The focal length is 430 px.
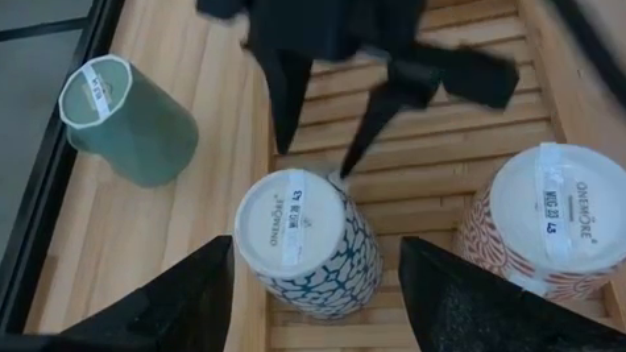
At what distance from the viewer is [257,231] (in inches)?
9.59

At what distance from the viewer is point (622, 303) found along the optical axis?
27.1cm

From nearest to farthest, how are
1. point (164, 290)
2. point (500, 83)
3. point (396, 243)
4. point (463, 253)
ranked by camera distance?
point (164, 290), point (500, 83), point (463, 253), point (396, 243)

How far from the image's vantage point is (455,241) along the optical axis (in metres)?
0.30

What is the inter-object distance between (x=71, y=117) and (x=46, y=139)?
14.4cm

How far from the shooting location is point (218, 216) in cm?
37.3

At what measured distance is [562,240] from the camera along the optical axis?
0.21m

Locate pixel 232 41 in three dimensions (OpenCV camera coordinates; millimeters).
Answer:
(-88, -146, 461)

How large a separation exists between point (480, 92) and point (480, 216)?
6.6 cm

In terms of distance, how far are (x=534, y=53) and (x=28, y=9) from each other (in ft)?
8.22

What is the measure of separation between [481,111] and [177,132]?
264mm

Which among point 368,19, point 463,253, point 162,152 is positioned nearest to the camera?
point 368,19

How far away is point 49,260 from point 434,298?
0.41m

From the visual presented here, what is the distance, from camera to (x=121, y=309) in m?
0.07

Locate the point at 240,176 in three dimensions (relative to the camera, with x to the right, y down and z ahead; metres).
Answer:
(-0.067, 0.000, 0.387)

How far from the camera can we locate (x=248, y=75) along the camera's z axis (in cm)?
43.6

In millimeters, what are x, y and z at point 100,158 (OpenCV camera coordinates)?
(-222, -18, 431)

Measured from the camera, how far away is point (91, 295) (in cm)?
36.5

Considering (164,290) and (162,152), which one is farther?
(162,152)

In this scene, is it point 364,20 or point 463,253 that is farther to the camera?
point 463,253

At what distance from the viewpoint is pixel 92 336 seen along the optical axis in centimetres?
5.6

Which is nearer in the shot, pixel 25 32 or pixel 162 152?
pixel 162 152
